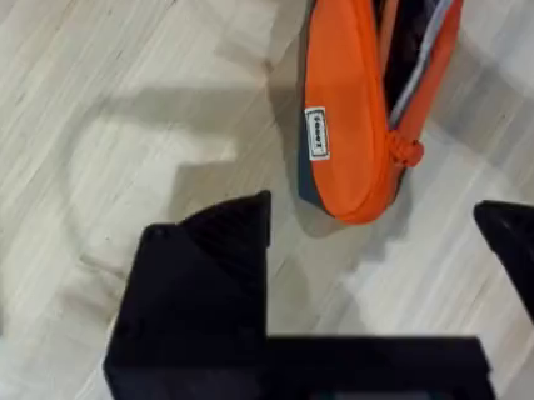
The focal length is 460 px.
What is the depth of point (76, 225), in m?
0.342
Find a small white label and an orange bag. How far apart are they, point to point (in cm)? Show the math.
Small white label: pixel (315, 113), depth ≈ 32.6 cm
Orange bag: pixel (368, 101), depth ≈ 28.7 cm
Gap in the image plane ≈ 2.9 cm
Depth gap = 32.6 − 28.7 = 3.9 cm
Total distance = √(gap in the image plane² + depth gap²) = √(2.9² + 3.9²) = 4.9 cm
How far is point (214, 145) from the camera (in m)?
0.354
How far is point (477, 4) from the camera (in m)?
0.379
